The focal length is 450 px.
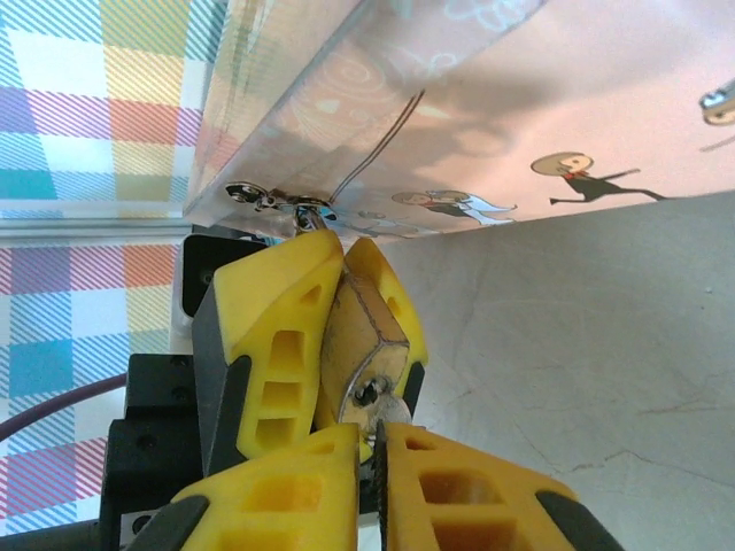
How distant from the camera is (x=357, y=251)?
0.402 ft

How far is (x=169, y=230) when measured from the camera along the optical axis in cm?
90.2

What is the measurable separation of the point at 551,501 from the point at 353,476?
1.14 inches

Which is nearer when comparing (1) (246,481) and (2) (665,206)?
(1) (246,481)

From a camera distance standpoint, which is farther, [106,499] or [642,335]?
[642,335]

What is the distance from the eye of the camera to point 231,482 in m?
0.067

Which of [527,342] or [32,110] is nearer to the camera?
[527,342]

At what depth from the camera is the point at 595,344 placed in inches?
6.66

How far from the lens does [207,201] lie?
6.63 inches

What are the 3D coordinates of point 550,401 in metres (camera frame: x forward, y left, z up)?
(0.189, -0.079, -0.052)

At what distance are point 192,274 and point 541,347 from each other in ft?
0.494

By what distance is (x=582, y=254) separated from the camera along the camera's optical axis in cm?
17.1

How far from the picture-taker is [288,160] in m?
0.114

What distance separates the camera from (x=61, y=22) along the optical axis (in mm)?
476

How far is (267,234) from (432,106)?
13.1cm

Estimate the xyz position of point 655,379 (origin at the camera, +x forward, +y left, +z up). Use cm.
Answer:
(15.0, -9.8, -3.4)

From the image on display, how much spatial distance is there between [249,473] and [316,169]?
76 mm

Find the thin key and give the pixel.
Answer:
(388, 410)
